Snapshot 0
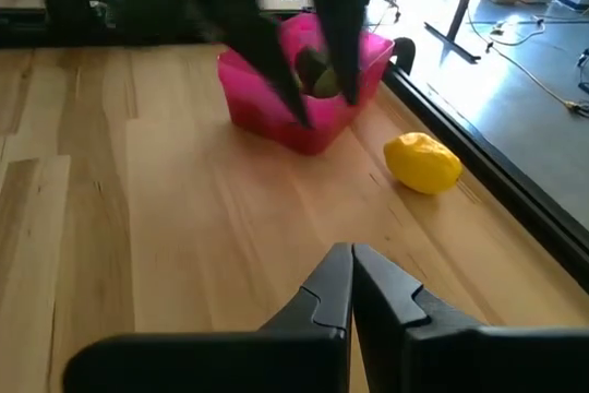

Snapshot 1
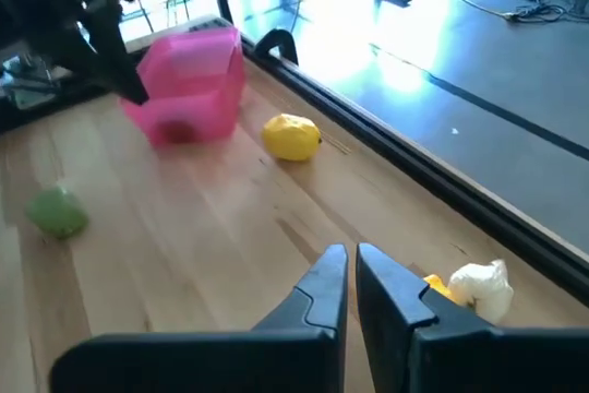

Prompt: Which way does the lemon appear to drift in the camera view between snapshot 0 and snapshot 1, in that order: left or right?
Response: Left.

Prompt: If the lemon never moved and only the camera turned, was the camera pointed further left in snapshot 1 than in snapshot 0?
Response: No.

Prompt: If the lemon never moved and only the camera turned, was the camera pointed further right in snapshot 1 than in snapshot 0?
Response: Yes.

